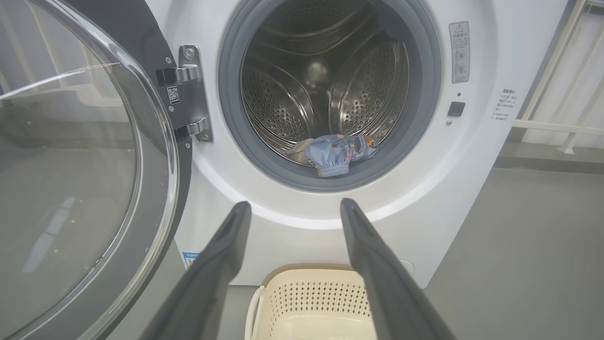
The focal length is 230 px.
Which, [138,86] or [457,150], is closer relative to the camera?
[138,86]

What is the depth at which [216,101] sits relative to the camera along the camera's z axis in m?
0.355

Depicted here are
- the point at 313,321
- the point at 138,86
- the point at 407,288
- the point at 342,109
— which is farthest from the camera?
the point at 342,109

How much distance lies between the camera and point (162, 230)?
0.222 metres

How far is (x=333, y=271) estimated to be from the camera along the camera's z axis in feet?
1.622

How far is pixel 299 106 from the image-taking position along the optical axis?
2.329 feet

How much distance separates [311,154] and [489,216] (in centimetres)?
88.7

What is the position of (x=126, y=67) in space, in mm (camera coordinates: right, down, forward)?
(-136, -87, 168)

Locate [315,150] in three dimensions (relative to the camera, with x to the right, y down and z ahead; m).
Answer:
(0.019, -0.057, 0.420)

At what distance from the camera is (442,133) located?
0.385 m

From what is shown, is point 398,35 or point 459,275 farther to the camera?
point 459,275

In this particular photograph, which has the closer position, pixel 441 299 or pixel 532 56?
pixel 532 56

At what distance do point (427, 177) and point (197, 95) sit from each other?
413 mm

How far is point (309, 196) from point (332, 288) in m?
0.226

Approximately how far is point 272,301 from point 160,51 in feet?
1.544

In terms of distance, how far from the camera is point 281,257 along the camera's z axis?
51.0 cm

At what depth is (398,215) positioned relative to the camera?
450 mm

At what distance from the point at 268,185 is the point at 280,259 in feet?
0.605

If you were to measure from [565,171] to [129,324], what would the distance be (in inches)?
84.44

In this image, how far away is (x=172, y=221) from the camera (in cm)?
22.7

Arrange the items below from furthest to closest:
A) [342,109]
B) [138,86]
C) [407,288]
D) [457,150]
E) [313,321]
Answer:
1. [342,109]
2. [313,321]
3. [457,150]
4. [138,86]
5. [407,288]

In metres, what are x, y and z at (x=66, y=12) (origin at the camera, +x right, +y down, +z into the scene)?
(-0.153, -0.109, 0.133)

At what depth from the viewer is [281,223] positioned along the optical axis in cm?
45.8
